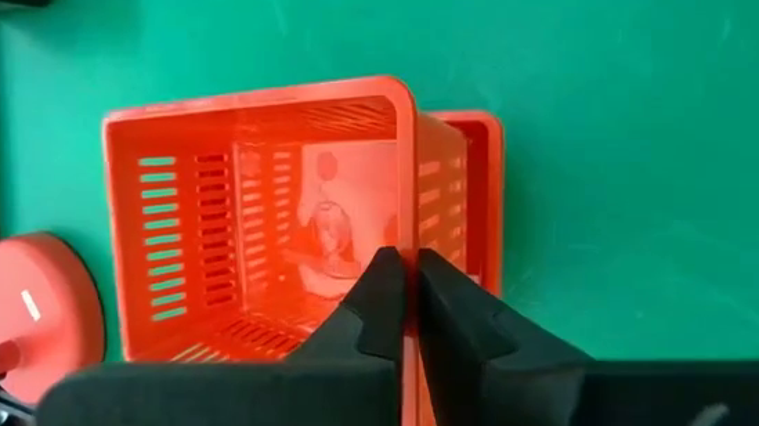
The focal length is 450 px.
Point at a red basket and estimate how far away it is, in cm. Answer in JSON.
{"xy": [273, 180], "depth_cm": 22.0}
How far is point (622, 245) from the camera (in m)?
0.216
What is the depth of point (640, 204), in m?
0.211
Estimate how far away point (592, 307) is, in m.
0.224
